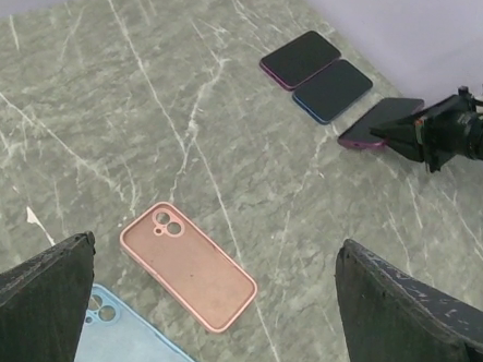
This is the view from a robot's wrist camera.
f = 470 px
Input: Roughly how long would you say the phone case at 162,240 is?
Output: Judging from the image, the phone case at 162,240 is about 0.154 m long.
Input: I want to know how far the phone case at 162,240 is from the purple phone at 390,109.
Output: distance from the phone case at 162,240 to the purple phone at 390,109 is roughly 0.401 m
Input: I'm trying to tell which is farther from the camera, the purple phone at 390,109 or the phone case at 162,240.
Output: Depth comparison of the purple phone at 390,109 and the phone case at 162,240: the farther is the purple phone.
